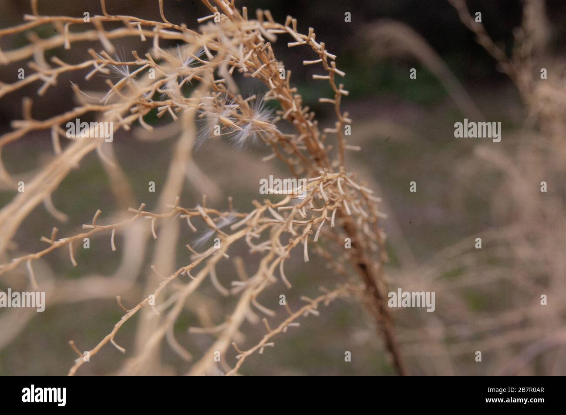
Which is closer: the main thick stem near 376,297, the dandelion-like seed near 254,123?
For the main thick stem near 376,297 versus the dandelion-like seed near 254,123, closer to the camera is the dandelion-like seed.
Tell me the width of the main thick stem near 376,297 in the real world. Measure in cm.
The estimated width of the main thick stem near 376,297 is 0.4 cm.
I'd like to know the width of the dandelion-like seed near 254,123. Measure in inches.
The dandelion-like seed near 254,123 is approximately 0.4 in in width.
